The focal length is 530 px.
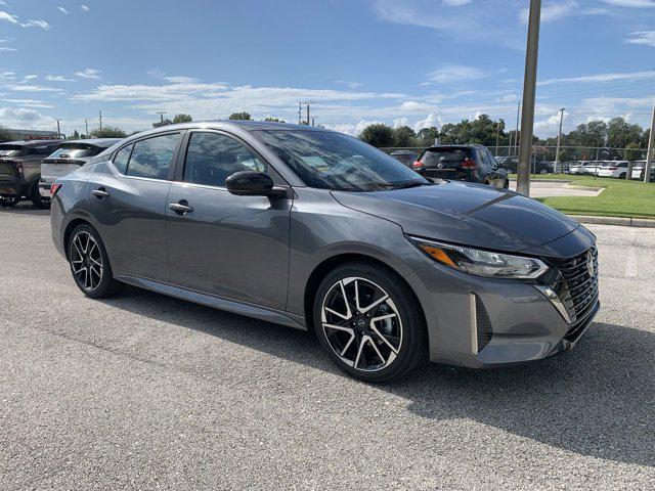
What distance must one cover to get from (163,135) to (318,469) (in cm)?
316

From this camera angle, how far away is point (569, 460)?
242 centimetres

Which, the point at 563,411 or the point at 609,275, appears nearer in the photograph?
the point at 563,411

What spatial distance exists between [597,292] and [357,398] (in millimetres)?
1744

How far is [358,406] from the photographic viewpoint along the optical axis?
2.95 m

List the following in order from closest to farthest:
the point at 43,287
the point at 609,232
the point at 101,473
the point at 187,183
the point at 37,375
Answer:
the point at 101,473
the point at 37,375
the point at 187,183
the point at 43,287
the point at 609,232

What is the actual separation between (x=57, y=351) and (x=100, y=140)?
364 inches

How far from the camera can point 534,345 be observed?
2795mm

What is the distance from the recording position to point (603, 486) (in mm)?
2230

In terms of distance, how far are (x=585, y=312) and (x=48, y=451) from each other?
3.00m

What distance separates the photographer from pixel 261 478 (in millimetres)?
2322

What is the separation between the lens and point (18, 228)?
10.2 m

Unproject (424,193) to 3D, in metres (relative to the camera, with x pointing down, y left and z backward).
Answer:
(-0.34, -0.64, -3.50)

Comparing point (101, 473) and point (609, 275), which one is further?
point (609, 275)

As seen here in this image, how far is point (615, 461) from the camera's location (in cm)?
241

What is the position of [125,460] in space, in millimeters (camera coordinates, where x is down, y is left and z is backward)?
(1010, 948, -2467)

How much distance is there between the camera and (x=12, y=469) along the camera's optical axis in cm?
240

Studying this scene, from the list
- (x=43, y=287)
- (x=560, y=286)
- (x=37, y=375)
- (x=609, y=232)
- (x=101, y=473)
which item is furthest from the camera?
(x=609, y=232)

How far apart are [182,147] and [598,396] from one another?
3400mm

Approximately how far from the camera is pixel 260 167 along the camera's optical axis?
3.68m

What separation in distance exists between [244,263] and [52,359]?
1481 mm

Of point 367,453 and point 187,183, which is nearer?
point 367,453

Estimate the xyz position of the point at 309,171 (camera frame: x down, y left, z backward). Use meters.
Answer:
(-0.51, 0.12, -3.59)
